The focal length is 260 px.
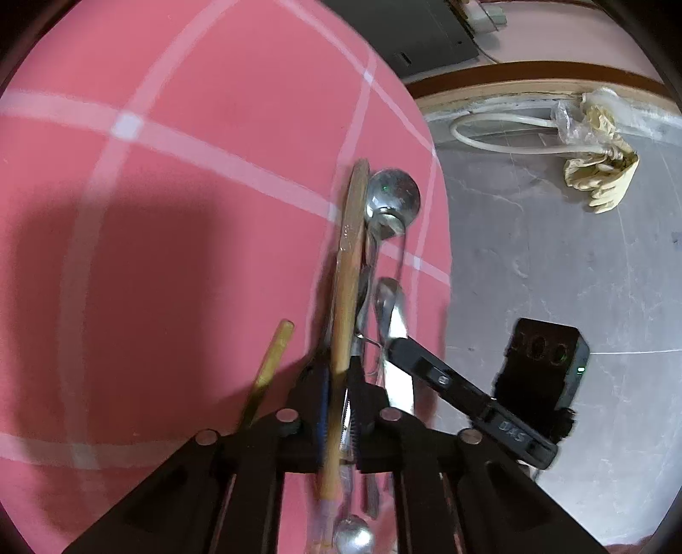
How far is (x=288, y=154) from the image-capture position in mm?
95

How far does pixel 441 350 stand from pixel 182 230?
0.23m

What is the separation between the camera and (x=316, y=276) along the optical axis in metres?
0.11

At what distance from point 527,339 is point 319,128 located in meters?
0.22

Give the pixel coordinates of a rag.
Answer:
[597, 171]

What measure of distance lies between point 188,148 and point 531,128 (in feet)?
2.49

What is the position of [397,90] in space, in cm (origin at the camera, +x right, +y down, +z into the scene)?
(4.5, -15.6, 14.9)

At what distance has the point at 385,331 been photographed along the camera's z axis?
15.5cm

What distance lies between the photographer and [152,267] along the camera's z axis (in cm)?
6.2

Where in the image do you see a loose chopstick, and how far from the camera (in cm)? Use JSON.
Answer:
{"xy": [269, 371], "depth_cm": 9.7}

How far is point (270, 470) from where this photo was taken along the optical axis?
0.169 feet

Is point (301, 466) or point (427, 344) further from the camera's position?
point (427, 344)

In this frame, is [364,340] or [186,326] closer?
[186,326]

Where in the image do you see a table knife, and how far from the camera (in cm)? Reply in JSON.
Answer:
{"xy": [399, 387], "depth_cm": 15.5}

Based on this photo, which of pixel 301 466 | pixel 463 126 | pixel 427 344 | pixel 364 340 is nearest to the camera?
pixel 301 466

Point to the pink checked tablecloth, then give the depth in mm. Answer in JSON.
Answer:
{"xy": [171, 213], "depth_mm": 65}

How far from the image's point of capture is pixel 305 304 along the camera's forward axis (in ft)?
0.36

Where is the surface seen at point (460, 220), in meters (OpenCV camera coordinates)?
(0.317, -0.195, 0.604)

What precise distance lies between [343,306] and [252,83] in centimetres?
10.2

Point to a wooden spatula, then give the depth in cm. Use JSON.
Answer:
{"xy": [351, 264], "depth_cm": 11.5}

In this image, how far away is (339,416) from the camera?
10.1cm

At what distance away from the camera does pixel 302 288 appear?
0.11 meters
